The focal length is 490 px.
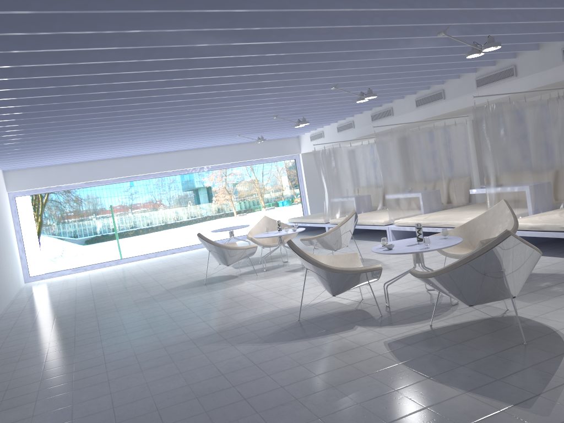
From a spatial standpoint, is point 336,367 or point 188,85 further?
point 188,85

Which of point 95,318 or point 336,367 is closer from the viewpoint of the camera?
point 336,367

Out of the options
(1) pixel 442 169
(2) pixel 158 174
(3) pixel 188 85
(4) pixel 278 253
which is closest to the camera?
(3) pixel 188 85

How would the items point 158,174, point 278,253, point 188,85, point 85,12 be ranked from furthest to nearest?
point 158,174 → point 278,253 → point 188,85 → point 85,12

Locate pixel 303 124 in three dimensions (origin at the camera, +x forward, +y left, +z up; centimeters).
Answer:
(850, -38, 152)

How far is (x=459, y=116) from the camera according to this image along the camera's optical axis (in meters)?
9.00

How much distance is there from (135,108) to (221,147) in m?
6.23

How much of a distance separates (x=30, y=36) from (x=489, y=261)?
137 inches

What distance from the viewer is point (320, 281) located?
4.41m

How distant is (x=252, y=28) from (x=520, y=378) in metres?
2.92

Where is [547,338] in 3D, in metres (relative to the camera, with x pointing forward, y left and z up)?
(3.22, -1.75, -0.84)

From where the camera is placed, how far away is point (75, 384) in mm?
3760

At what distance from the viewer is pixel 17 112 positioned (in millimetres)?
5200

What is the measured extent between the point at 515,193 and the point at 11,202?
982 centimetres

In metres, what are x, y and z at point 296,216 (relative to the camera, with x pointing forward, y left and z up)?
(14.95, -0.45, -0.14)

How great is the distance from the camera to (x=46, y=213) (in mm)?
12301

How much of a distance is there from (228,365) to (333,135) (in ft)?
27.5

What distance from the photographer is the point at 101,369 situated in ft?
13.2

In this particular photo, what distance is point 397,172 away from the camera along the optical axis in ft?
27.0

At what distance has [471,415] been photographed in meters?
2.42

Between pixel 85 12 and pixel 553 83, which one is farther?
pixel 553 83

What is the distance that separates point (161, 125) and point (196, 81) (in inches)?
97.6

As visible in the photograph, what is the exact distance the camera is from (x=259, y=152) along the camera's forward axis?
1261 centimetres
